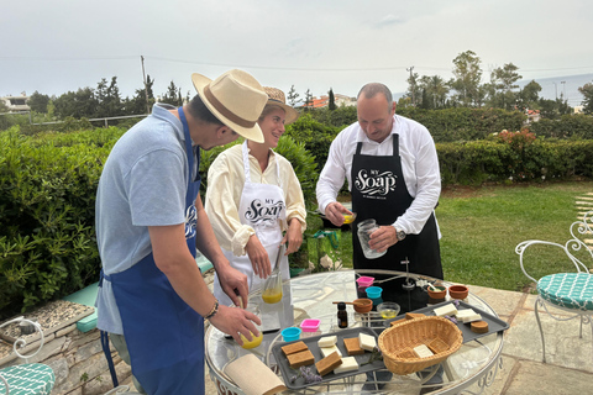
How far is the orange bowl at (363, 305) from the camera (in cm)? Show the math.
Endpoints: (353, 306), (372, 306)
Physical size: about 9.9 cm
Apparent size = 372 - 353 = 19 px
Focal length: about 410 px
Distance from the camera = focal length * physical size / apparent size = 410 * 9.9 / 19 = 213.6 cm
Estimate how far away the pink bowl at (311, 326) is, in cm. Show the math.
Endpoints: (299, 325), (320, 325)
Physical size: about 10.2 cm
Apparent size = 320 - 299 = 21 px
Distance from the camera = focal length * physical size / apparent size = 410 * 10.2 / 21 = 199.1 cm
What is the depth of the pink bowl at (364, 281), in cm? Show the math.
Endpoints: (356, 280), (373, 282)
Physical size: about 10.4 cm
Apparent size = sqrt((373 - 356)^2 + (282 - 280)^2) = 17 px
Distance from the camera = focal length * physical size / apparent size = 410 * 10.4 / 17 = 250.8 cm
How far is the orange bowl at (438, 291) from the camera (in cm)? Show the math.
Endpoints: (427, 291), (446, 293)
Physical size: about 10.2 cm
Apparent size = sqrt((446 - 427)^2 + (293 - 291)^2) = 19 px
Distance from the camera = focal length * physical size / apparent size = 410 * 10.2 / 19 = 220.1 cm
